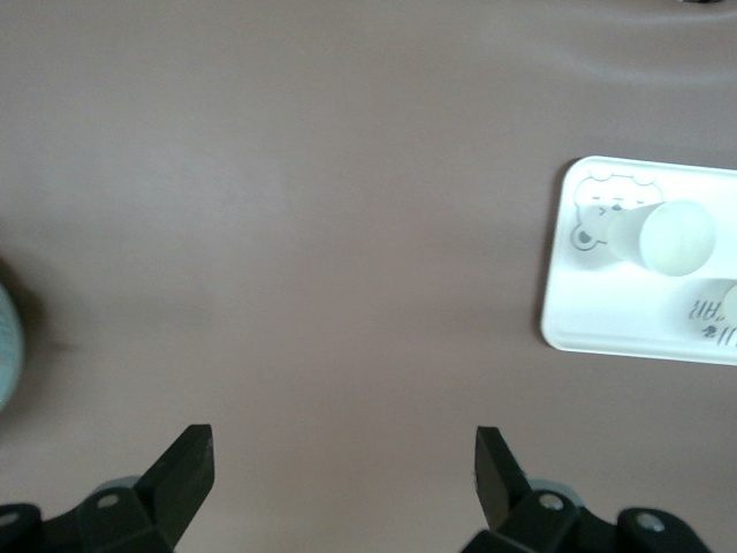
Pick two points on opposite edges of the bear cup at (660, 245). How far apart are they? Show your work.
Actual span: about 6.8 cm
Opposite edges: (660, 203), (660, 274)
Span in the image = 274 - 203 = 71 px
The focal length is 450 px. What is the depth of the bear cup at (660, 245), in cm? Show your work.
Distance from the camera = focal length * actual span / span in the image = 450 * 6.8 / 71 = 43.1 cm
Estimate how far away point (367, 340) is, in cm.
52.2
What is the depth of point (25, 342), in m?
0.519
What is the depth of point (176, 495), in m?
0.124
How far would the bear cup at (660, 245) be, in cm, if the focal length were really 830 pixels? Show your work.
Distance from the camera = focal length * actual span / span in the image = 830 * 6.8 / 71 = 79.5 cm
